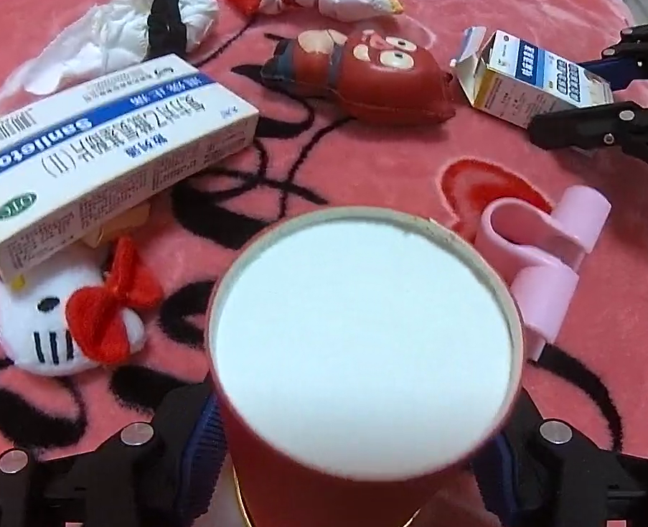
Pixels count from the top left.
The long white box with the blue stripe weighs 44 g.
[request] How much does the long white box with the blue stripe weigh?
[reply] 44 g
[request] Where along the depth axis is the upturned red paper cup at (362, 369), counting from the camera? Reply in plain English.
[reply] That's 6 centimeters.
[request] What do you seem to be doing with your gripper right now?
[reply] You seem to be gripping a red cup-like object with a white round face, while another gripper handles a small box.
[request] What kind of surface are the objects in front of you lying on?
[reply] A pink, plush blanket with black patterns
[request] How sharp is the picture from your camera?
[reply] Slightly soft, but clear enough
